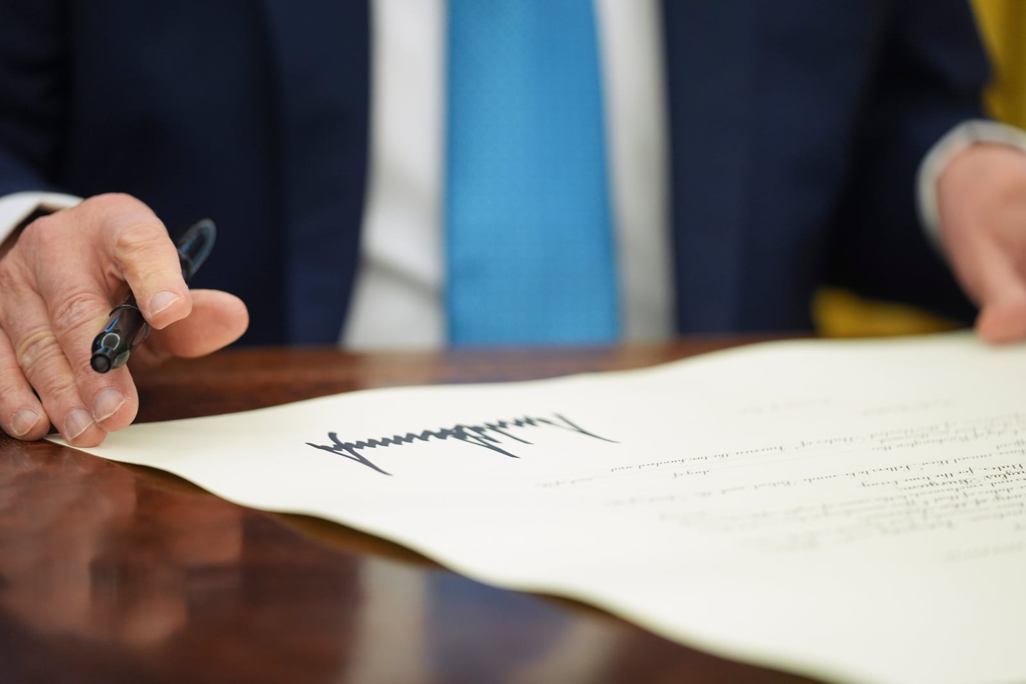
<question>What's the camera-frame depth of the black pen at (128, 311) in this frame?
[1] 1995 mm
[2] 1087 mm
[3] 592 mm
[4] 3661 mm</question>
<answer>[3]</answer>
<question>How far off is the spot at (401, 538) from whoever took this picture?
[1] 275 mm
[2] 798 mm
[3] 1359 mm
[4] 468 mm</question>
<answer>[4]</answer>
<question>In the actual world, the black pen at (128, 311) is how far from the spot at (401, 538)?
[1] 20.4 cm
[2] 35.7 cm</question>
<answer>[1]</answer>
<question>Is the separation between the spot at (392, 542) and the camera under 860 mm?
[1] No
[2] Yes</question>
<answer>[2]</answer>
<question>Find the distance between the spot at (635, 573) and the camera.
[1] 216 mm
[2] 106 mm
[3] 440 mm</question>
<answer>[3]</answer>
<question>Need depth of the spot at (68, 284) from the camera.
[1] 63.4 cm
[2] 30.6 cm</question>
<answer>[1]</answer>
